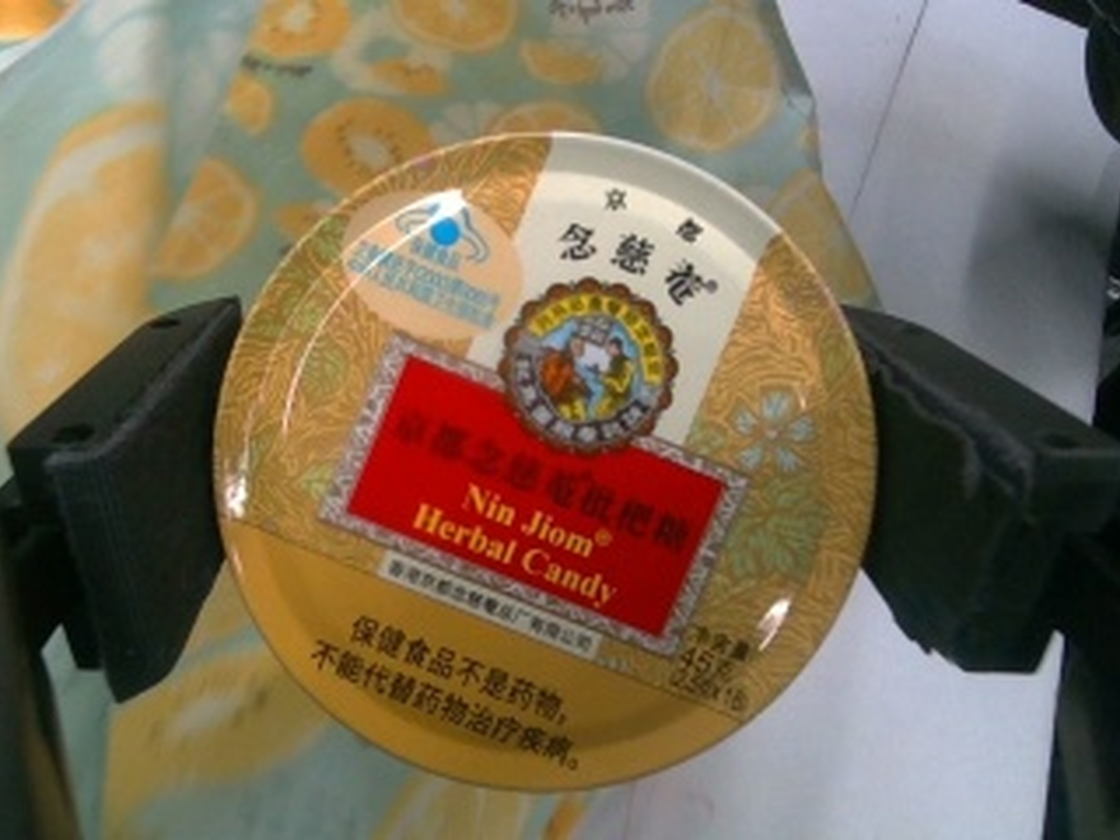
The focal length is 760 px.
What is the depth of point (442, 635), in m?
0.075
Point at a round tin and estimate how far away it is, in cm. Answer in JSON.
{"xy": [544, 460], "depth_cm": 7.4}
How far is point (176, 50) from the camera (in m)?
0.274
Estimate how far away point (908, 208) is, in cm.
30.1
